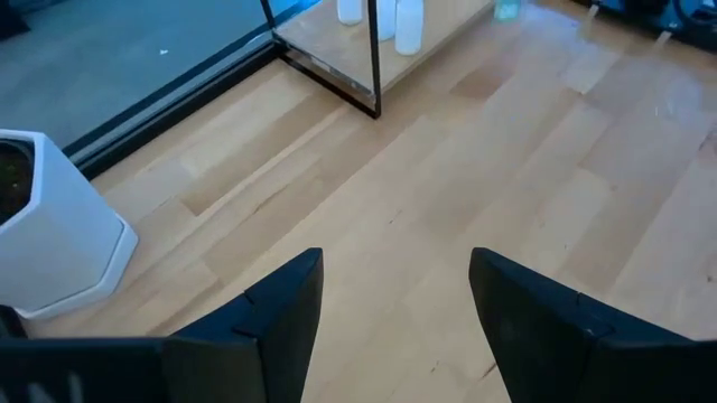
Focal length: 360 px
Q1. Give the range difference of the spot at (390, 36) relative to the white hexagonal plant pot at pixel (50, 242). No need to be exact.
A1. 192 mm

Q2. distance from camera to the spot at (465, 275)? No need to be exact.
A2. 366 mm

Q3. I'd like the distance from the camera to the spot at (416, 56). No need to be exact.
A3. 474 mm

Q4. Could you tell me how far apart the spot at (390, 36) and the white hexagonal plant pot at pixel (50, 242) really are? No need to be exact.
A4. 435 mm

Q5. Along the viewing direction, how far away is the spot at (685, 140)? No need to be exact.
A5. 437 mm

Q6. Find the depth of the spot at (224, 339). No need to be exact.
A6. 57 mm

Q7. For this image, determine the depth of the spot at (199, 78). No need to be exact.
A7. 518 mm

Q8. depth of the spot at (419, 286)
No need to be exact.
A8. 363 mm

